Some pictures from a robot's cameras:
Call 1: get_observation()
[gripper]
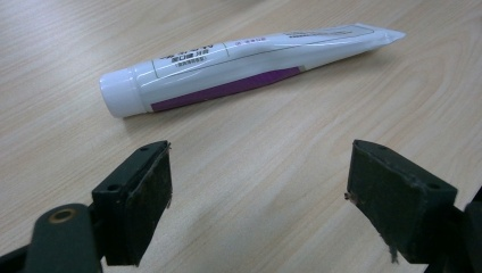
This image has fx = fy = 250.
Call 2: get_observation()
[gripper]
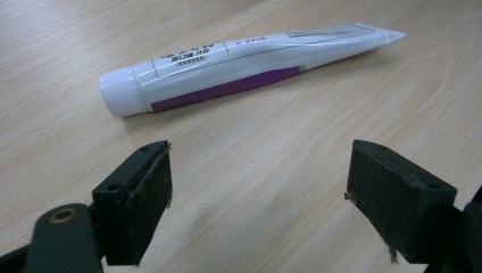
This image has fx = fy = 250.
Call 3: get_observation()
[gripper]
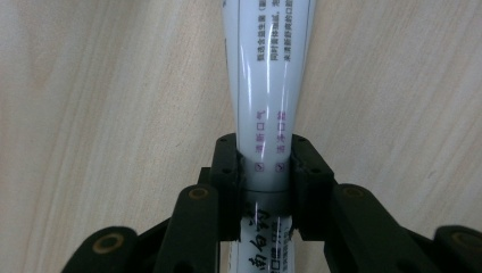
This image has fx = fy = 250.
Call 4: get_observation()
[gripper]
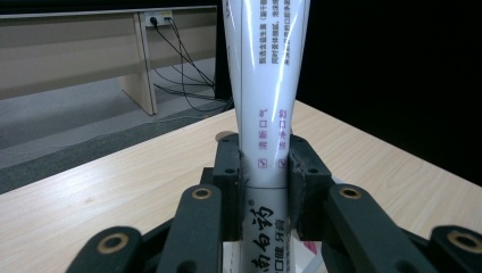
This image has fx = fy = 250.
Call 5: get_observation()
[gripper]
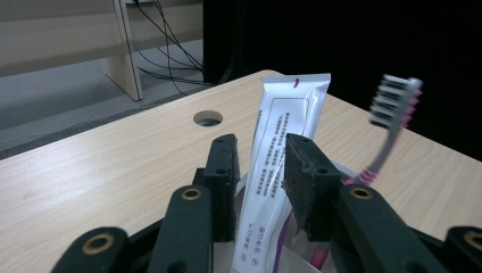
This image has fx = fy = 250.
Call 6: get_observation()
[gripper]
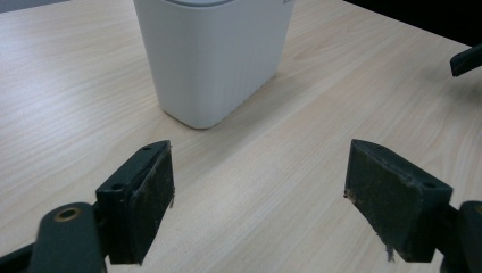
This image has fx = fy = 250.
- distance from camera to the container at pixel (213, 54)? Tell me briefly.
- Looks like 17.2 cm.
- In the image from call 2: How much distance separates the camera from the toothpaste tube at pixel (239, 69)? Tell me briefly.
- Maybe 15.3 cm.
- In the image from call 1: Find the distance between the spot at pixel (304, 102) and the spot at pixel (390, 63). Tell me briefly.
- I'd say 7.9 cm.
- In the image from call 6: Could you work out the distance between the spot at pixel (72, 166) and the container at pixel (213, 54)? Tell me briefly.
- It's about 13.9 cm.
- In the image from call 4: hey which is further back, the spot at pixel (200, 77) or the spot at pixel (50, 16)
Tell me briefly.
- The spot at pixel (200, 77) sits farther back.
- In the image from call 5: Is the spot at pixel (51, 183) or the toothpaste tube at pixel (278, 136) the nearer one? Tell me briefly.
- Going with the toothpaste tube at pixel (278, 136).
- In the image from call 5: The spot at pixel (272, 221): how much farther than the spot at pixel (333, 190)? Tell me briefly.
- 6.2 cm behind.
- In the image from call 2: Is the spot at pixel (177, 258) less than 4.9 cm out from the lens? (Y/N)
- N
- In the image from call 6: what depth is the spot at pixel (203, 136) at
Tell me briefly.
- Roughly 22.4 cm from the viewpoint.
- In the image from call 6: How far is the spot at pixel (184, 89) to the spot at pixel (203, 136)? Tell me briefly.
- Around 4.8 cm.
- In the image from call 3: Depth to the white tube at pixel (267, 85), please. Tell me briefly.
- Roughly 7.3 cm from the viewpoint.
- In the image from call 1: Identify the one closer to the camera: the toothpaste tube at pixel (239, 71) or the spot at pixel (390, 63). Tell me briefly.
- The toothpaste tube at pixel (239, 71) is nearer the lens.
